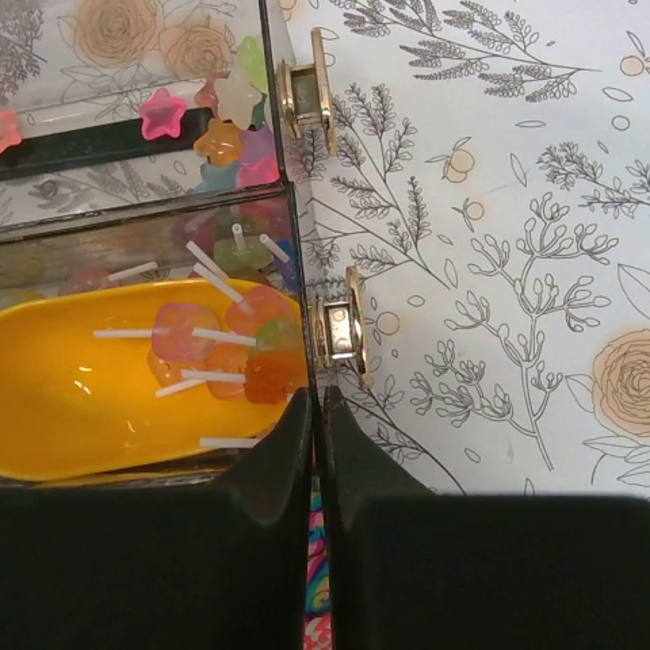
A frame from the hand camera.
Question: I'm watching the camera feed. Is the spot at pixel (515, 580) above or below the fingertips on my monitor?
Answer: The spot at pixel (515, 580) appears below the fingertips in the photo.

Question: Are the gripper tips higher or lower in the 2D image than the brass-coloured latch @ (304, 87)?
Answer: The gripper tips are lower in the 2D image.

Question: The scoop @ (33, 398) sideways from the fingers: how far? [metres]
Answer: 0.093 m left, roughly.

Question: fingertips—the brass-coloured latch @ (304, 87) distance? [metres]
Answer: The gap is 0.096 m.

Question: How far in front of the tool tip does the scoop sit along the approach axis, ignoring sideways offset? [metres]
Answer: 0.012 m or so.

